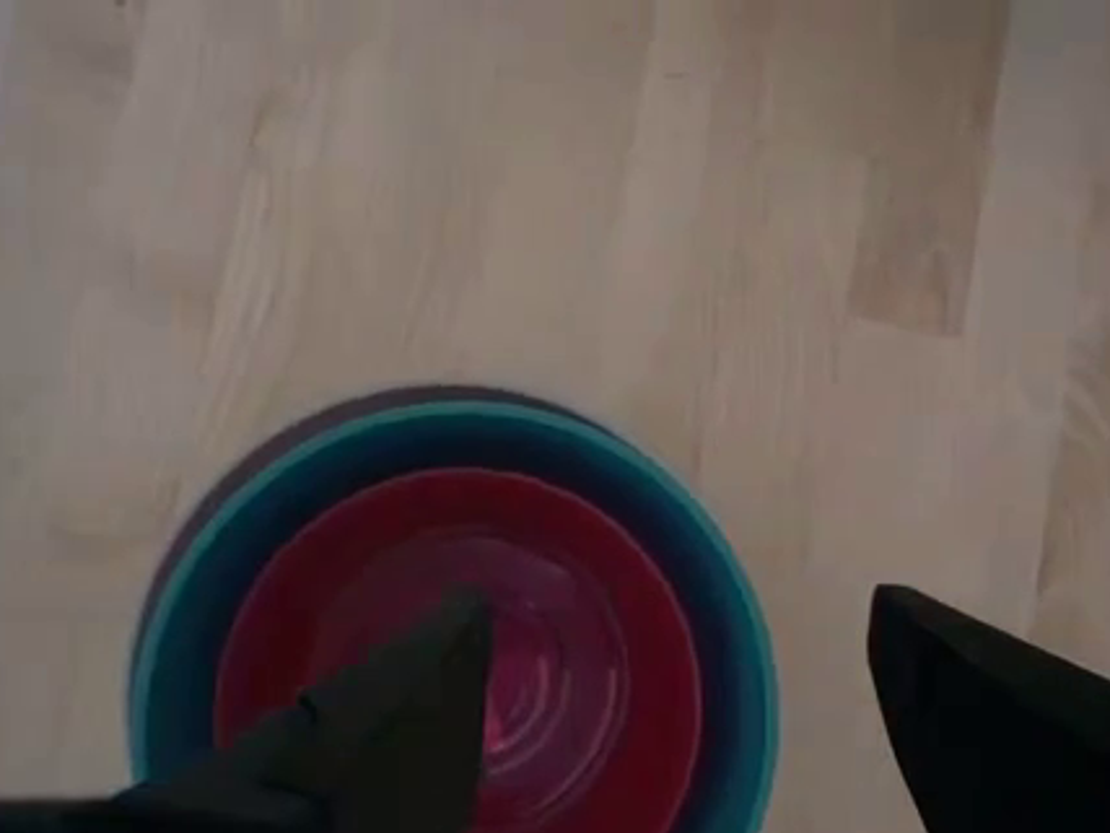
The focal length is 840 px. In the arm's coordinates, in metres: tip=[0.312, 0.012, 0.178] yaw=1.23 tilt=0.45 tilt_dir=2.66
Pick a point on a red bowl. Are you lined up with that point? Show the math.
Red bowl: at (577, 681)
Going straight down, the gripper lands at: (622, 589)
Gap right in the picture ≈ -0.011 m
Gap up in the picture ≈ -0.027 m
Picture right, in the arm's axes = (cos(yaw), sin(yaw)) = (cos(1.23), sin(1.23)) = (0.334, 0.942)
Picture up, in the arm's axes = (-sin(yaw), cos(yaw)) = (-0.942, 0.334)
Move = gap right × picture right + gap up × picture up = -0.011 × (0.334, 0.942) + (-0.027) × (-0.942, 0.334) = (0.022, -0.019) m
Target = tip + move = (0.312, 0.012) + (0.022, -0.019) = (0.334, -0.007) m
Length of the move = √(0.022² + (-0.019)²) = 0.029 m
Lined up (within 0.02 m)? 0.029 ≥ 0.02, so no
